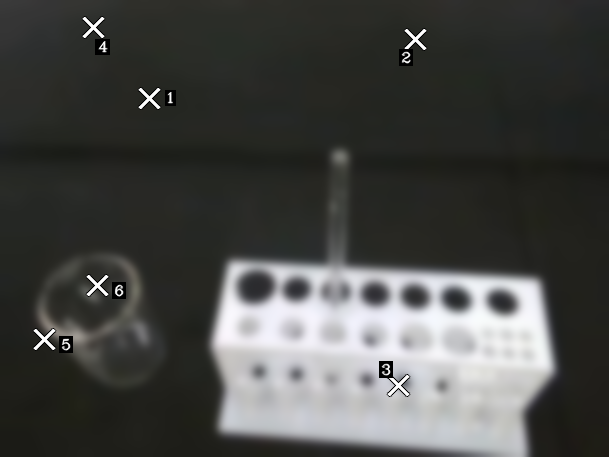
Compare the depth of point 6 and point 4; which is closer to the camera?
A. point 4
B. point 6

B

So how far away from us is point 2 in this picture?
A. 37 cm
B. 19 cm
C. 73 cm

C

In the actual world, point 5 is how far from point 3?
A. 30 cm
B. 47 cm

A

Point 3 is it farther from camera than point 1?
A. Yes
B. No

B

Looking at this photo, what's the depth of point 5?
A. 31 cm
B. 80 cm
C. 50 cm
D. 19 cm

C

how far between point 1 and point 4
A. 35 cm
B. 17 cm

B

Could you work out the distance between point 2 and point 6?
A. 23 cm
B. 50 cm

B

